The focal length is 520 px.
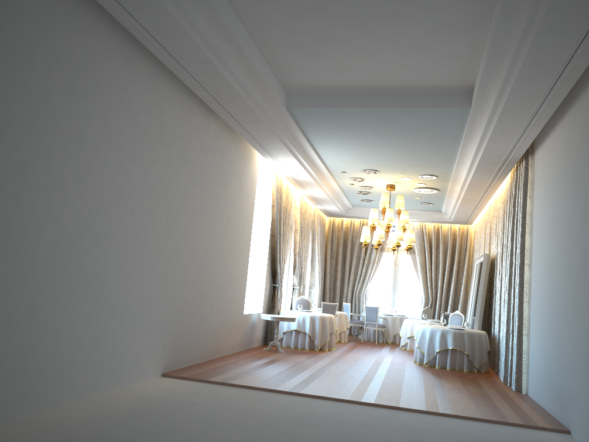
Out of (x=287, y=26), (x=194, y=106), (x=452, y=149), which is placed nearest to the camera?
(x=287, y=26)

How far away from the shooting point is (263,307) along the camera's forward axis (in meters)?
12.3

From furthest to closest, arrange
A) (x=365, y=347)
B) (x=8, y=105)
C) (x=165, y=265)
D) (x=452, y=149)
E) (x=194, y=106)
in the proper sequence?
(x=365, y=347)
(x=452, y=149)
(x=194, y=106)
(x=165, y=265)
(x=8, y=105)

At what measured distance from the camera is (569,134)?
699 cm

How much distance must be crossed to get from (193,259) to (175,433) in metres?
3.81

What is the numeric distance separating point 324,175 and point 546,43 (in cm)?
801

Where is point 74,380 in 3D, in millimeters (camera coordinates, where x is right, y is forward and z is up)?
(-2357, 5550, -1703)

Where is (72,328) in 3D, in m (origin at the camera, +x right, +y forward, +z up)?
(-2.34, 5.48, -1.13)

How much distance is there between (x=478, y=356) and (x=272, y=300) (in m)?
4.82

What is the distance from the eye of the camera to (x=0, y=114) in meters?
4.39

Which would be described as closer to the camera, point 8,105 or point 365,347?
point 8,105

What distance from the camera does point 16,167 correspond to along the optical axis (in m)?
4.60

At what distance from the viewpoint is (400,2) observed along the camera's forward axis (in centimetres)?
564

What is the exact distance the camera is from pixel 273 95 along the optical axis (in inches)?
312

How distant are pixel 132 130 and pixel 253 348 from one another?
656 centimetres

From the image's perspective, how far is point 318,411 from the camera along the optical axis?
6.19 metres

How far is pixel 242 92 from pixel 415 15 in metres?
2.69

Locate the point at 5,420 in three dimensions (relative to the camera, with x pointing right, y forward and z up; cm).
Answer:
(-258, 464, -178)

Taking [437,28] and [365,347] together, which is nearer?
[437,28]

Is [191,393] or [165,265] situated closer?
[191,393]

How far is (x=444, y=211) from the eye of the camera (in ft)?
54.5

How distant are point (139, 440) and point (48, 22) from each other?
3.91 meters

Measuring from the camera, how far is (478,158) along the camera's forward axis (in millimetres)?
9721
